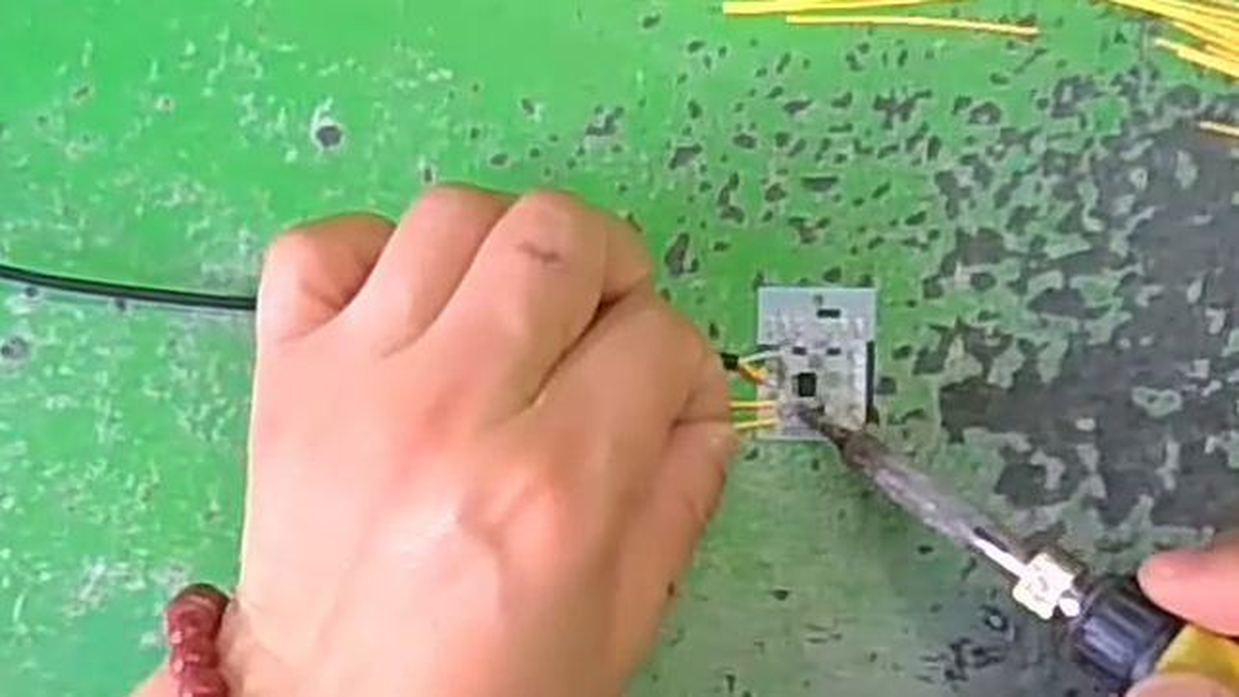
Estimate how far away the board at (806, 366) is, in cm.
27.7
